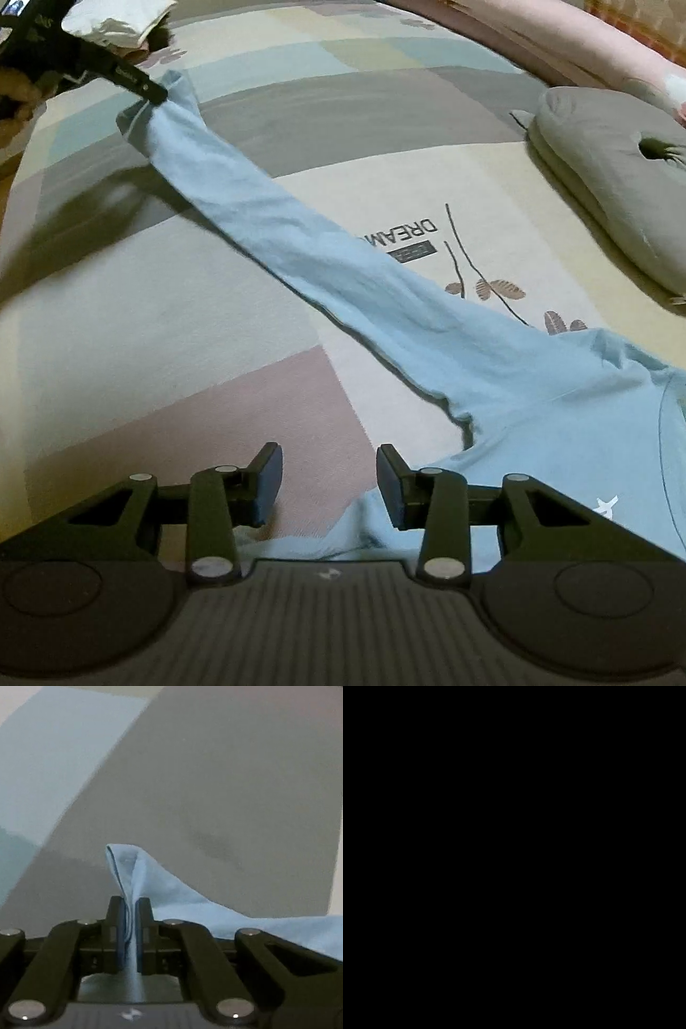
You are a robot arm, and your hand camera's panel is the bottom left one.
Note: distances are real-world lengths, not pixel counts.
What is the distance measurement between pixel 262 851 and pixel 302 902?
52mm

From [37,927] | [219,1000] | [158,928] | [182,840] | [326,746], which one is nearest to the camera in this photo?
[219,1000]

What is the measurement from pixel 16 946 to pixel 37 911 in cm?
18.5

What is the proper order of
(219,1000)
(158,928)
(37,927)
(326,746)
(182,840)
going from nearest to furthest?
1. (219,1000)
2. (158,928)
3. (37,927)
4. (182,840)
5. (326,746)

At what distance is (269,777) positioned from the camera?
316 mm

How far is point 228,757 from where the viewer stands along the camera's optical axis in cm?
33.5

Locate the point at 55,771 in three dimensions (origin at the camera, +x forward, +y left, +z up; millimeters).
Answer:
(342, 119, 87)

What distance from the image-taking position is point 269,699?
39.0 centimetres

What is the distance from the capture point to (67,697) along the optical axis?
42.7cm

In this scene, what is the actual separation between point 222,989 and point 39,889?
22.8cm

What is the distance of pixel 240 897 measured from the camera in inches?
9.94

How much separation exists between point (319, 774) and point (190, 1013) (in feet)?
1.007

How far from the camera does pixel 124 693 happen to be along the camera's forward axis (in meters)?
0.419

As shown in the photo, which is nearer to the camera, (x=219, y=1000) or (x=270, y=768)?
(x=219, y=1000)

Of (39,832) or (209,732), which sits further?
(209,732)

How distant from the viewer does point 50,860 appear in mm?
281

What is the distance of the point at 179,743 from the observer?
0.352 m

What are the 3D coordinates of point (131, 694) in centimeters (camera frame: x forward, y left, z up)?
(41.5, 4.8, 20.7)

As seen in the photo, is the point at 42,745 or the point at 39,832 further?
the point at 42,745

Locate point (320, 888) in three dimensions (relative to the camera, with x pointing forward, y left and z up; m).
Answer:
(0.251, -0.112, -0.025)

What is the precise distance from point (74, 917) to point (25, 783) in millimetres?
167

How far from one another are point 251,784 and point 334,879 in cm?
11.6

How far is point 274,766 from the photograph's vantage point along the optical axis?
12.78 inches
